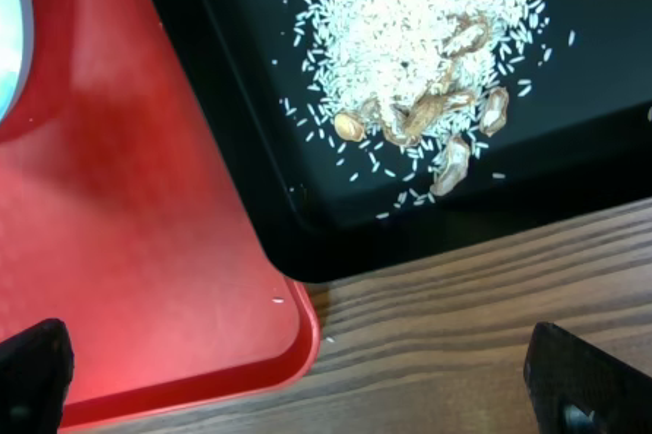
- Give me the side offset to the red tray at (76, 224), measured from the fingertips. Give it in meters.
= 0.146 to the left
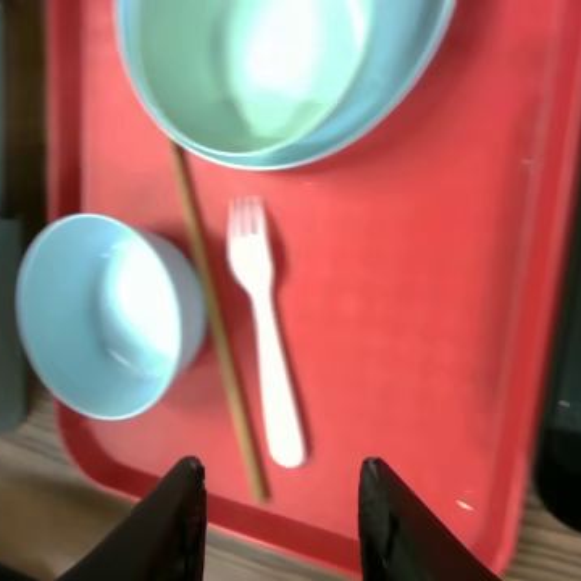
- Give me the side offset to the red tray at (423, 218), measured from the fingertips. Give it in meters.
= 0.071 to the right
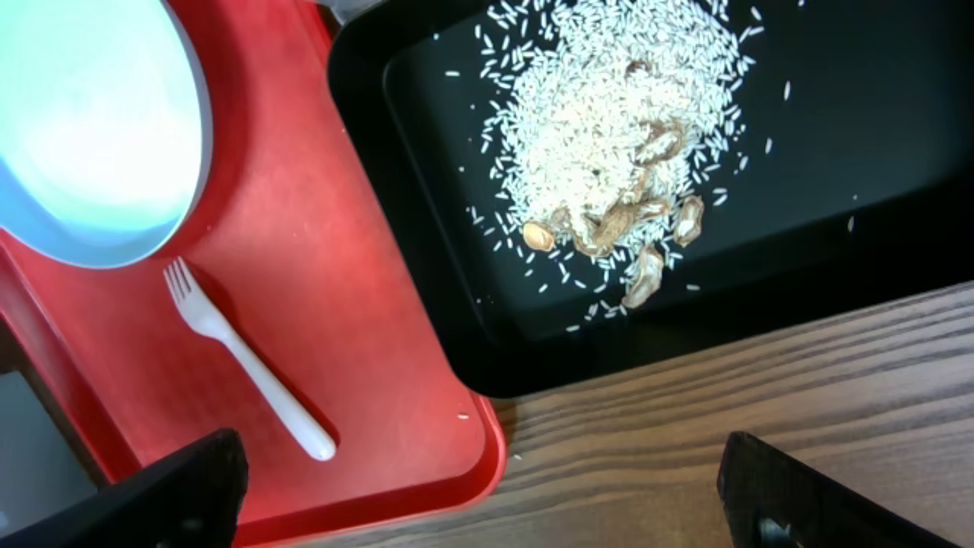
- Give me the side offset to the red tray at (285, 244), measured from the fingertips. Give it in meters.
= 0.116 to the left
